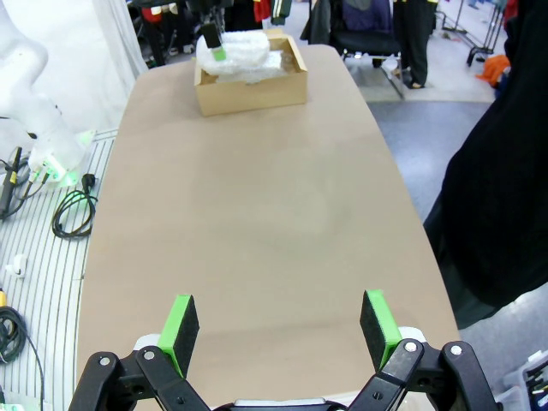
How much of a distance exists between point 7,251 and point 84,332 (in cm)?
53.3

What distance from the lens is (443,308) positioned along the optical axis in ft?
1.355

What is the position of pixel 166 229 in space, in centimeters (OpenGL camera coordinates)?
(-18.7, -3.1, -52.1)

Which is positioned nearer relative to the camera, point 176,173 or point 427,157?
point 176,173

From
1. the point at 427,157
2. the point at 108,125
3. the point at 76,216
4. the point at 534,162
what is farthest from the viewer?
the point at 108,125

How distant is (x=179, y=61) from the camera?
98.09 inches

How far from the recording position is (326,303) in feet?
1.428

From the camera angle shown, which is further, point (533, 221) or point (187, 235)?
point (187, 235)

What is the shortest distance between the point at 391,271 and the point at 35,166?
0.965m

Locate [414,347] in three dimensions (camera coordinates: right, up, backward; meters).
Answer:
(0.050, -0.048, -0.096)

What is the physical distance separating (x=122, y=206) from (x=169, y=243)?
0.464 feet

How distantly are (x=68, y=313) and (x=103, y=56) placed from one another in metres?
1.563

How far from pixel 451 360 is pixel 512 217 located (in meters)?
0.459

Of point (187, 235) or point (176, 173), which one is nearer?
point (187, 235)

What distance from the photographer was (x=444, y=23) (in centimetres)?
301.7

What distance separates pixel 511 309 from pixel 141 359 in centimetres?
175.2

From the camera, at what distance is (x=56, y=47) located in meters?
1.316

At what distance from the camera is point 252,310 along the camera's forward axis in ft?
1.431

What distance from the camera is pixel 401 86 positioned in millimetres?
2202

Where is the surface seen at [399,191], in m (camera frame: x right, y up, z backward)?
(0.227, 0.038, -0.538)

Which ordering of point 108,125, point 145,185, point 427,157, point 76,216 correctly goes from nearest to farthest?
point 145,185, point 76,216, point 427,157, point 108,125

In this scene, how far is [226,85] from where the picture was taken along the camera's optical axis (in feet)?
2.030

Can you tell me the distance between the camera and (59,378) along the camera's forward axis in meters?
0.485
